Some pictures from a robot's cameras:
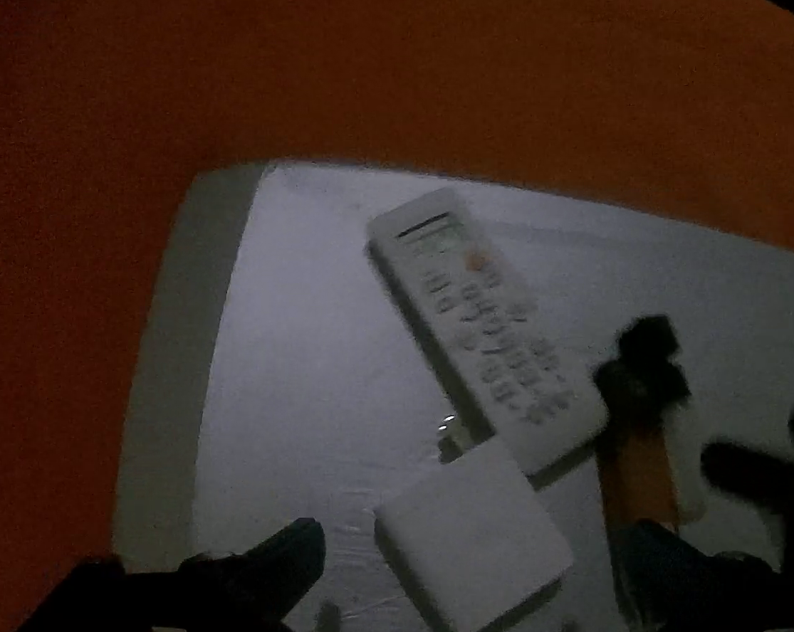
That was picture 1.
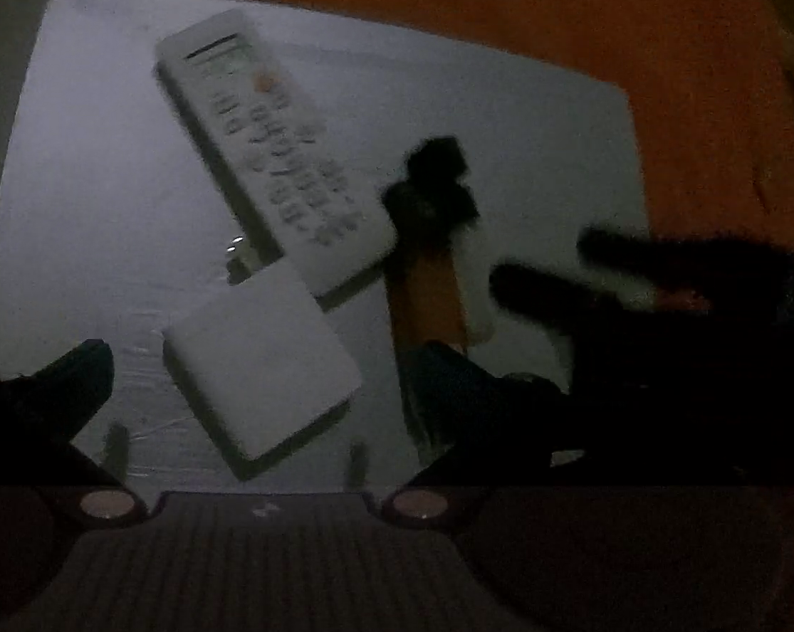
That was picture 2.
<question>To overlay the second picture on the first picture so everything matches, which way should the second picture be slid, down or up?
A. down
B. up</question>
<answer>A</answer>
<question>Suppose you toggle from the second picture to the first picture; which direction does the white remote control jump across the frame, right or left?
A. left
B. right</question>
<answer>B</answer>
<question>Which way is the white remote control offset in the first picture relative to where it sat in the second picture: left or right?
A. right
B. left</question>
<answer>A</answer>
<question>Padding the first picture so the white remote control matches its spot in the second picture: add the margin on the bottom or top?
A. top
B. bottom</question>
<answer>B</answer>
